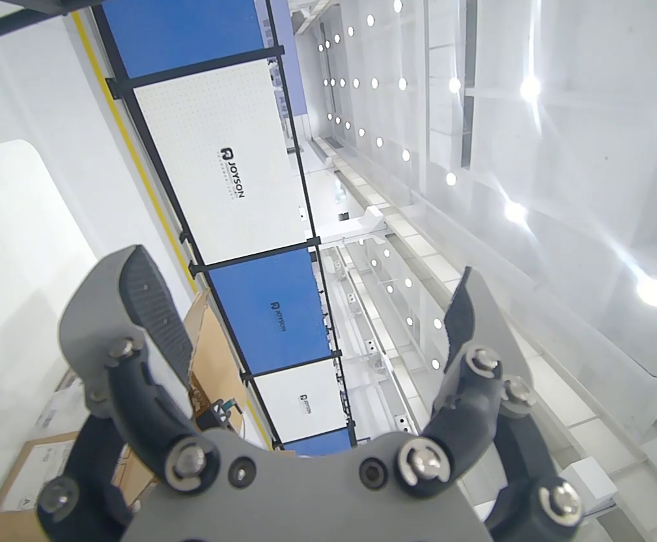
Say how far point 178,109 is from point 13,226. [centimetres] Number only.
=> 226.3
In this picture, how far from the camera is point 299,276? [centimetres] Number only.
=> 315.0
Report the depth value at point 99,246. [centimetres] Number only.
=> 162.4
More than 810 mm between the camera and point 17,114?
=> Yep
